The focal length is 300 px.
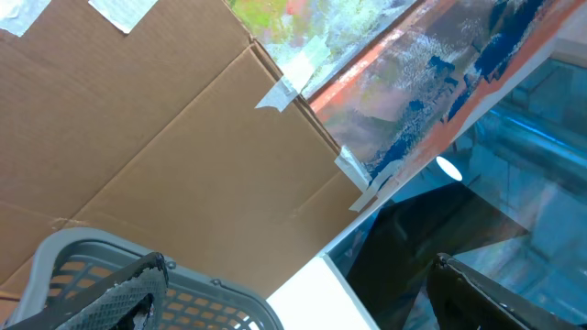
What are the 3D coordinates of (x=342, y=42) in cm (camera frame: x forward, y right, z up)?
(52.8, 8.3, 21.8)

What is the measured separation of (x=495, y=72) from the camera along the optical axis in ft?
2.586

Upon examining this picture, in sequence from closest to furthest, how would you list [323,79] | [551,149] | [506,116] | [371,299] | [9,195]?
1. [9,195]
2. [323,79]
3. [371,299]
4. [551,149]
5. [506,116]

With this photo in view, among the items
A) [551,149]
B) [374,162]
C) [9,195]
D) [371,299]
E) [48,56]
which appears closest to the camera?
[48,56]

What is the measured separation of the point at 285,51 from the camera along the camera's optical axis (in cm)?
48.7

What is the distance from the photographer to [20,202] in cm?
42.1

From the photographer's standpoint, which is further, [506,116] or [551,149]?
[506,116]

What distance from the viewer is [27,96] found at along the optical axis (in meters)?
0.356

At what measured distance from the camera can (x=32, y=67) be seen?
343 millimetres

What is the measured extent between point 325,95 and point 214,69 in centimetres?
22.2

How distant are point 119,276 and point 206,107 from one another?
426mm

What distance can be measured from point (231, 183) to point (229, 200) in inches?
1.67

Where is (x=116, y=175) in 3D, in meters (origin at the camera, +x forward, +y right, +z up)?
(0.466, -0.283, -0.016)

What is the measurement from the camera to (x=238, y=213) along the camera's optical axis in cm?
63.9

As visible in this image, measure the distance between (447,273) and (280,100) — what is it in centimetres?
47.3

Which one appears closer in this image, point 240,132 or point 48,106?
point 48,106

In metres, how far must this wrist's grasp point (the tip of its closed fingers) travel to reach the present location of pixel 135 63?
0.400

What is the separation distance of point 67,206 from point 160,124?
194 millimetres

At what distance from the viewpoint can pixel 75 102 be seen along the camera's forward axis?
1.258ft

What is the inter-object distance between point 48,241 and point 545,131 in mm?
2758

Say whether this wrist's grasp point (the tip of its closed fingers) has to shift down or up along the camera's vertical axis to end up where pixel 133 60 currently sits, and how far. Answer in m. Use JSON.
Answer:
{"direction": "up", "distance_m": 0.171}

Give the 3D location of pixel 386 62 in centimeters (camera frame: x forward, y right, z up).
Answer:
(59.9, 18.3, 20.7)

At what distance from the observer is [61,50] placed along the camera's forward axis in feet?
1.140

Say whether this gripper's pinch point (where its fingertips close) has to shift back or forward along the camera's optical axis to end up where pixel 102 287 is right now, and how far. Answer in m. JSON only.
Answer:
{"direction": "back", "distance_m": 0.027}

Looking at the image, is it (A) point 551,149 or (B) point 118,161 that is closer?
(B) point 118,161

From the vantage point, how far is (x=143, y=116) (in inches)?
17.14

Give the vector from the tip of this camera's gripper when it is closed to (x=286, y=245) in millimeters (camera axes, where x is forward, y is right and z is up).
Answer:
(695, -23, -178)
